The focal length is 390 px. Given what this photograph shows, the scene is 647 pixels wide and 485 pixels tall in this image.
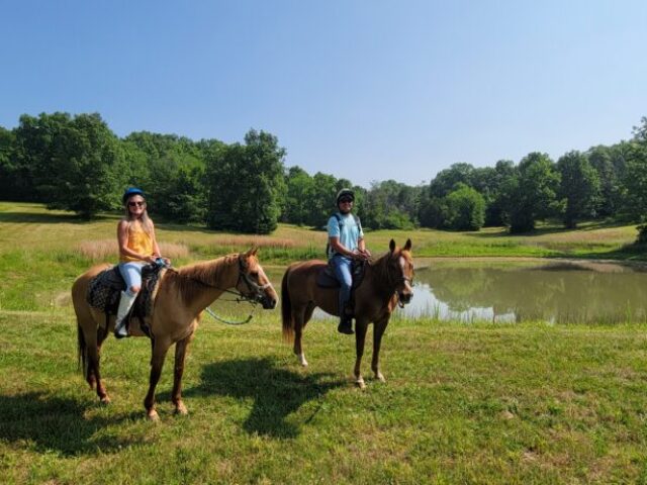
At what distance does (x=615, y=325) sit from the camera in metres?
11.7

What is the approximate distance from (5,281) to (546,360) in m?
20.2

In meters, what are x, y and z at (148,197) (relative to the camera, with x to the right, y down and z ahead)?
(-26.51, -6.80, 59.16)

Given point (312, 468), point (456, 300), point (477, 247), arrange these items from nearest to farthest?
point (312, 468), point (456, 300), point (477, 247)

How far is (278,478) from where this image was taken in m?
3.87

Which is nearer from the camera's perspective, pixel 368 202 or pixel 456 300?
pixel 456 300

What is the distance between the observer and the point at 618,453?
4266 mm

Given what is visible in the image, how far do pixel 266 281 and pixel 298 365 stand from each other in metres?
2.83

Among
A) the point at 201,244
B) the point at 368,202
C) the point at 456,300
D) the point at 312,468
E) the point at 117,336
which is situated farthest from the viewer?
the point at 368,202

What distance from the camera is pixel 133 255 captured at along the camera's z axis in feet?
16.0

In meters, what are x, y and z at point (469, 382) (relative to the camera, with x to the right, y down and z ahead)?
(2.29, 2.19, 6.13)

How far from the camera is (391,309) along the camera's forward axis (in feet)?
21.3

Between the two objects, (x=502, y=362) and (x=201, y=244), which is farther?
(x=201, y=244)

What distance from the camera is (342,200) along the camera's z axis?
6559 millimetres

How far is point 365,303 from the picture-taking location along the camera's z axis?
6.20 meters

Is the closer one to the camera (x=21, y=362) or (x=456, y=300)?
(x=21, y=362)

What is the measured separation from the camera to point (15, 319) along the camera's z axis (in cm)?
913

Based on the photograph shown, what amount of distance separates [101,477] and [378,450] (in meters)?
2.84

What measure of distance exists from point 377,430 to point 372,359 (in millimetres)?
1891

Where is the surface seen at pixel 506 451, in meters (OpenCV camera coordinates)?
(2.03, 2.31, 4.32)

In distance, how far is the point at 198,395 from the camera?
5605 mm

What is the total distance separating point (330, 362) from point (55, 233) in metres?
36.9

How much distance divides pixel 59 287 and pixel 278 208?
3654 centimetres
